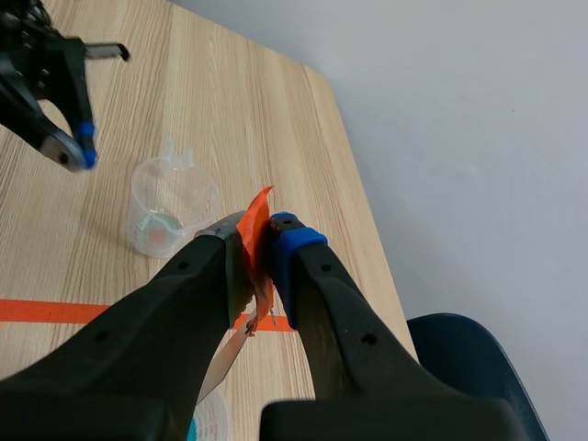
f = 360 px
Question: Please compare the spot at (539,266) and the spot at (329,165) and say which is nearer to the camera.
Answer: The spot at (329,165)

Question: Measured from the camera, is the spot at (439,111) farther than the spot at (435,251)? (Y/N)
Answer: N

Question: Judging from the image, how far is the spot at (431,308) from the spot at (539,266)? No need to be exact.
Answer: Roughly 14 inches

Question: Which is closer to where the photo was taken from, the spot at (431,308) or the spot at (210,58)?
Answer: The spot at (210,58)

Question: Give me the range from the camera to the spot at (545,340). No need to be exact.
Answer: Roughly 44 inches

